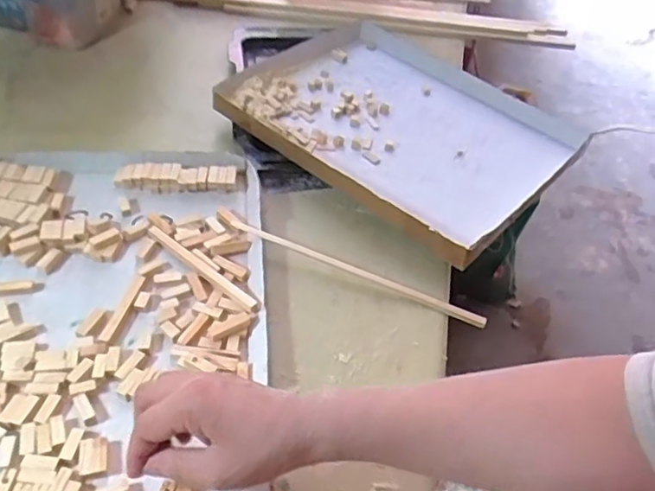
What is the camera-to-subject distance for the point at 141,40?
89.6 centimetres

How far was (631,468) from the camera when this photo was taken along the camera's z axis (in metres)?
0.32

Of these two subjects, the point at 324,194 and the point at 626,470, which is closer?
the point at 626,470

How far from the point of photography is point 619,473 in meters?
0.33

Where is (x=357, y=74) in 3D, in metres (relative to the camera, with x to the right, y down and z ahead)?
(0.045, -0.252, 0.851)

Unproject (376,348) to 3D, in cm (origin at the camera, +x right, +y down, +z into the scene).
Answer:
(4.8, 10.1, 56.2)

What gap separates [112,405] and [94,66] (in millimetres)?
540

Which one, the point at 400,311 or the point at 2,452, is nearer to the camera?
the point at 2,452

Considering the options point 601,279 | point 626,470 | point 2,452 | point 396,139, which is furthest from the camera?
point 601,279

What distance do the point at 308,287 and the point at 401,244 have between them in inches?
4.67

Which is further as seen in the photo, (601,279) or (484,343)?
(601,279)

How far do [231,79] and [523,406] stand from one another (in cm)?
59.9

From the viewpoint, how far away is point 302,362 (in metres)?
0.54

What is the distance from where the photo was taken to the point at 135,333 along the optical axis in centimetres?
53.9

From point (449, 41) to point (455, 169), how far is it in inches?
15.87

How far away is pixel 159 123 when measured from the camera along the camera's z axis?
75.4 cm

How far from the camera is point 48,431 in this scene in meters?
0.45

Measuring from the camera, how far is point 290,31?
93.4cm

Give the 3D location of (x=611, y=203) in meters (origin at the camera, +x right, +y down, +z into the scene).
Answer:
(0.950, -0.140, 1.933)

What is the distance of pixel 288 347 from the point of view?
0.55m

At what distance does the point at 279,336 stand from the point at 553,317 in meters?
1.23

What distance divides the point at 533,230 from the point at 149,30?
1323 millimetres

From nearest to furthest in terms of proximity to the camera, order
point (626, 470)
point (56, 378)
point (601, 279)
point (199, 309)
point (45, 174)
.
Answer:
1. point (626, 470)
2. point (56, 378)
3. point (199, 309)
4. point (45, 174)
5. point (601, 279)
